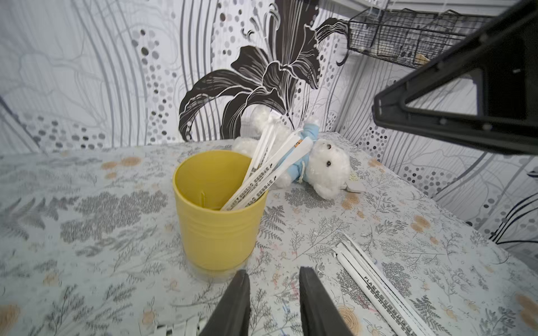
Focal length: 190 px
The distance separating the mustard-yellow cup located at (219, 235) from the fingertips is 13 centimetres.
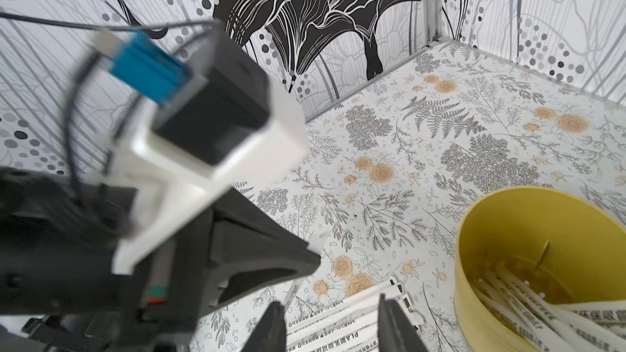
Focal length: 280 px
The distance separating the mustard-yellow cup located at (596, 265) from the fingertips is 25 centimetres.
